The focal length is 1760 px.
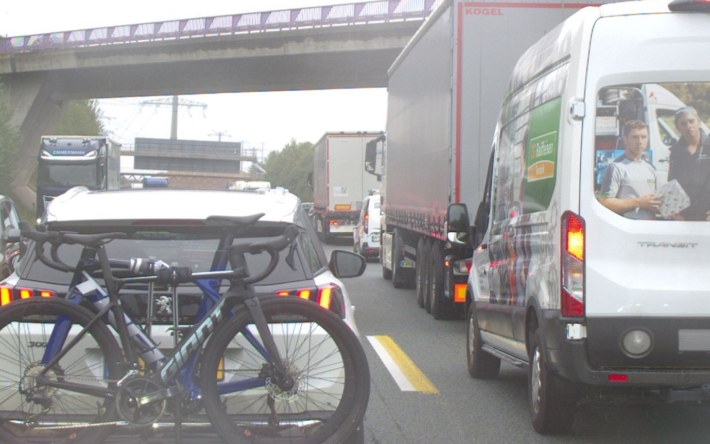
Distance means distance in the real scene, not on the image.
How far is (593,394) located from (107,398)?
4145 mm

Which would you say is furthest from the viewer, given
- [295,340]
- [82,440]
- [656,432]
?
[656,432]

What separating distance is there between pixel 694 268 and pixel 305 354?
375 cm

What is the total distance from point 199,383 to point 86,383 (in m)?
0.46

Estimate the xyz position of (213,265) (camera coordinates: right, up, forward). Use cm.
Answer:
(-57, -17, 706)

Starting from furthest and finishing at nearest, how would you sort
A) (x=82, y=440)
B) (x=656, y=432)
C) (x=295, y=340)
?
(x=656, y=432) > (x=295, y=340) > (x=82, y=440)

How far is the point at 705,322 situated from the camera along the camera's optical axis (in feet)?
34.2

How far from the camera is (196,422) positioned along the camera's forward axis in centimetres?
711

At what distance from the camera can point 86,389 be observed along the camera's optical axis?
702cm

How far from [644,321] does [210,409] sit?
4.13m

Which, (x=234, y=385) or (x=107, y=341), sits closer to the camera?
(x=107, y=341)

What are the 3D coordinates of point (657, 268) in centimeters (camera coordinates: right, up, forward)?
(178, -27, 1045)

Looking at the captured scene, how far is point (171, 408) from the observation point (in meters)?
6.90

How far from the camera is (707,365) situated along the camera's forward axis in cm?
1040

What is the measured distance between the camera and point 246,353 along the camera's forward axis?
7.38m

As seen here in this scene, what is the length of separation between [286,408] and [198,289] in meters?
0.61

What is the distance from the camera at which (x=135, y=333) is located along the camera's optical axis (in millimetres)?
7009

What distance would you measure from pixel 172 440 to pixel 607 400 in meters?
4.20

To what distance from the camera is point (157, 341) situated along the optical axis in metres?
7.18

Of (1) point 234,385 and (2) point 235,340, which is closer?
(2) point 235,340

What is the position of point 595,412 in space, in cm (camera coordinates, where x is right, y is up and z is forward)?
(143, -113, 1052)

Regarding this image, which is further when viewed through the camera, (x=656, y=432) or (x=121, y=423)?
(x=656, y=432)

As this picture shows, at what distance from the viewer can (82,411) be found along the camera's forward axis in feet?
23.7
